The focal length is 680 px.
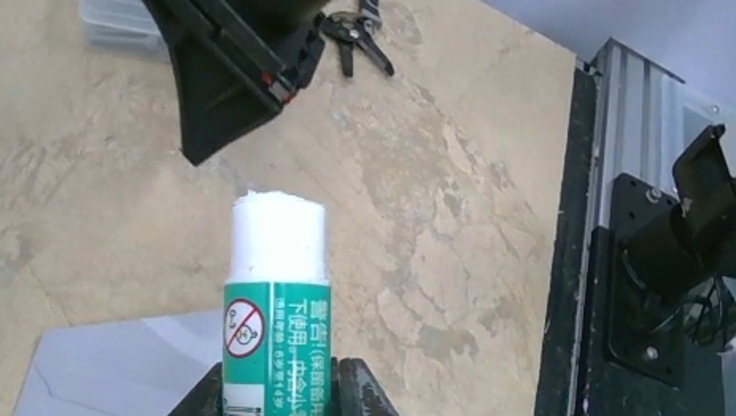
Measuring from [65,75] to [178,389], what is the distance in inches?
9.55

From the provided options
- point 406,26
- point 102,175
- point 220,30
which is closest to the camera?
point 220,30

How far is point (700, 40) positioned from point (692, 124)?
8.8cm

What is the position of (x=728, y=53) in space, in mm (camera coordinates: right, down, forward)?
(381, -163, 756)

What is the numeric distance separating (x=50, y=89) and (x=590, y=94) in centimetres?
51.9

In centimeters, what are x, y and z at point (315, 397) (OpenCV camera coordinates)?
(-0.9, 3.2, 11.3)

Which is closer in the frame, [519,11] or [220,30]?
[220,30]

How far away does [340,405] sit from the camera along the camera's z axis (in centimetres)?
11.5

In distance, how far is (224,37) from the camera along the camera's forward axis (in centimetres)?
33.4

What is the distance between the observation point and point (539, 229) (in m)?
0.58

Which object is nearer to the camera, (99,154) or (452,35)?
(99,154)

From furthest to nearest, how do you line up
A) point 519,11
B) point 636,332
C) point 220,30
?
1. point 519,11
2. point 636,332
3. point 220,30

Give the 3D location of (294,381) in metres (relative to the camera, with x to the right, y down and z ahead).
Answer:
(-0.012, 0.029, 0.112)

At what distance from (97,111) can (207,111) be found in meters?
0.14

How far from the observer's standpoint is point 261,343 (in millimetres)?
113

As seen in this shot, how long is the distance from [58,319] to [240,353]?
0.31 metres

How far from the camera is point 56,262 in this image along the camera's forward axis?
1.313 feet

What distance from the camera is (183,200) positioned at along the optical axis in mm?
460

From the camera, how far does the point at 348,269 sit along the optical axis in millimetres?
484

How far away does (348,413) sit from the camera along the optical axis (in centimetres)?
11.0

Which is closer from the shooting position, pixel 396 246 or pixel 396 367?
pixel 396 367

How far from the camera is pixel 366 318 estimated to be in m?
0.47

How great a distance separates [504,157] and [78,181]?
0.36 metres
